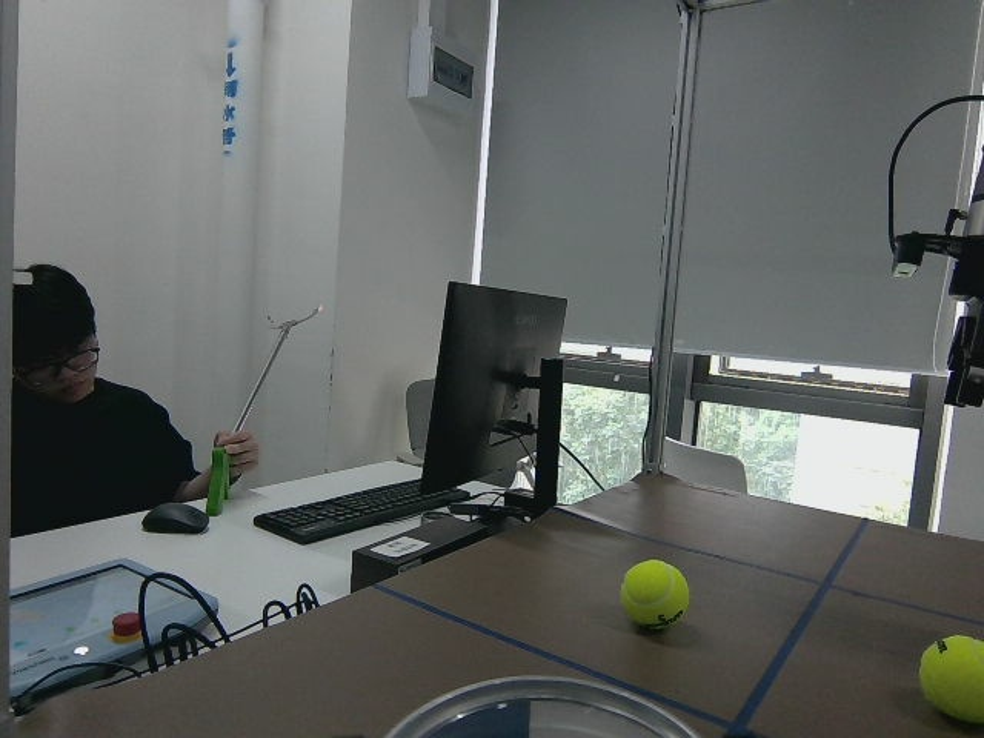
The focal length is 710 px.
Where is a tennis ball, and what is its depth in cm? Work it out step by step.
Location: (654, 595)
Edges: (624, 609), (685, 579)
Apparent size = √((685 − 624)² + (609 − 579)²) = 68 px
Actual size ≈ 6.9 cm
Depth = focal length × actual size / apparent size = 710 × 6.9 / 68 = 72.0 cm
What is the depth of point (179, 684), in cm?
56.3
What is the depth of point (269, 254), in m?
2.517
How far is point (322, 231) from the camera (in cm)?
240.7
